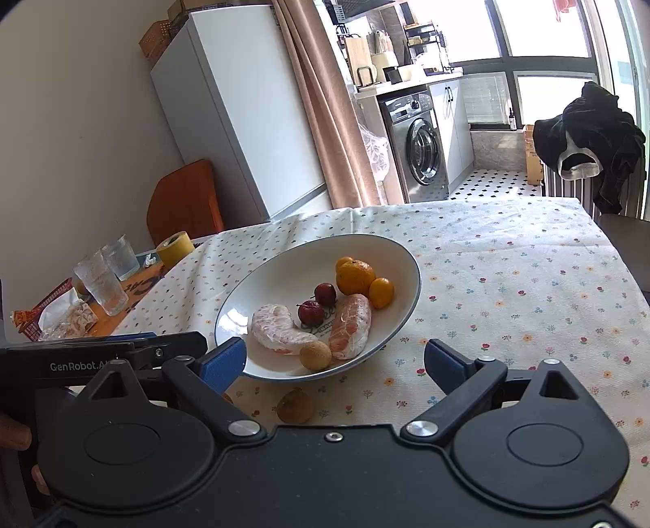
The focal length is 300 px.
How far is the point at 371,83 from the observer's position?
1.519m

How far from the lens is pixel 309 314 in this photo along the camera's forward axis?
28.9 centimetres

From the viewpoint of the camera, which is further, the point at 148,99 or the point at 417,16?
the point at 417,16

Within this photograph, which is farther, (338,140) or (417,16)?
(417,16)

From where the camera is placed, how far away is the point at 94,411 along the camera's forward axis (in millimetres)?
50

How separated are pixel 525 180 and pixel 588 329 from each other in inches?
94.60

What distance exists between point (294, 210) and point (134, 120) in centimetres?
91.1

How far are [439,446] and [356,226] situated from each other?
1.400 feet

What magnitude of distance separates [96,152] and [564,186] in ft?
6.307

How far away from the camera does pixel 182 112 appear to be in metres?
1.053

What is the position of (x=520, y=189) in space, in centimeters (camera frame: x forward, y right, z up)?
(193.7, 142.5, 60.4)

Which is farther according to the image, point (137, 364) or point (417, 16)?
point (417, 16)

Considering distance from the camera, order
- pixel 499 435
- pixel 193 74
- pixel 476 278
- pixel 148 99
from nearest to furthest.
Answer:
1. pixel 499 435
2. pixel 476 278
3. pixel 193 74
4. pixel 148 99

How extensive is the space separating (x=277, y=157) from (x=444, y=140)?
1.443m

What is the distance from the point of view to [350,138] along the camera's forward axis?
4.078 ft

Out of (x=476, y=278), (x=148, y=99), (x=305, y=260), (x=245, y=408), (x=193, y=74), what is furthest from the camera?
(x=148, y=99)

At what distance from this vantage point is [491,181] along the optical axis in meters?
2.183

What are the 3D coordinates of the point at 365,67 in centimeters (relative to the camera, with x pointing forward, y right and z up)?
(144.5, 18.4, 114.8)

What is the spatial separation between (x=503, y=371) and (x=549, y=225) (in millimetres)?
338

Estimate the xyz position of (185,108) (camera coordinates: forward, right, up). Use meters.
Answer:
(1.026, -0.619, 0.668)

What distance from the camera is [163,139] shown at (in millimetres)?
1189

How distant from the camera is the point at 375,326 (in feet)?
0.871

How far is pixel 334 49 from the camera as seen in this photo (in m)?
1.047
